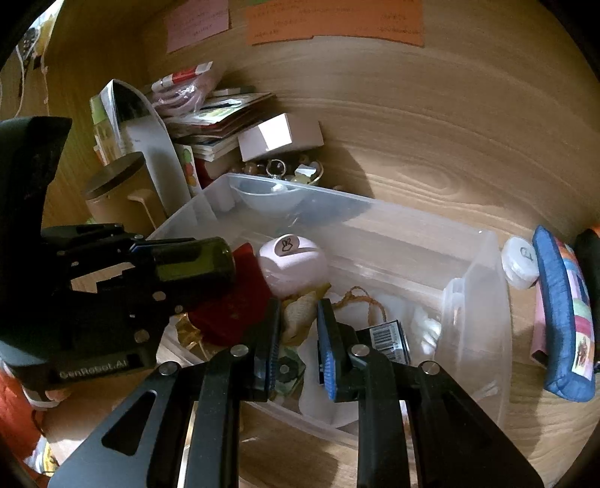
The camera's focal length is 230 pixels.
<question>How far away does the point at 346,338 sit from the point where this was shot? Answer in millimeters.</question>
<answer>The camera is 88 mm from the point at 346,338.</answer>
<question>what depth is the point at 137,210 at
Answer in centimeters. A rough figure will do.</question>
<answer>The depth is 20 cm.</answer>
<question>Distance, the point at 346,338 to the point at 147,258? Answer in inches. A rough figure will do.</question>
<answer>I get 5 in.</answer>
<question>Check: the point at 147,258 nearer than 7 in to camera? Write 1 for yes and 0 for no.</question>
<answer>1</answer>
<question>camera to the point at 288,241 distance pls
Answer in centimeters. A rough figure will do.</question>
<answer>About 17 cm.</answer>
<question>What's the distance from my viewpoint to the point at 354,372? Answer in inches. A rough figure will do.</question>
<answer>It's roughly 3 in from the lens.</answer>
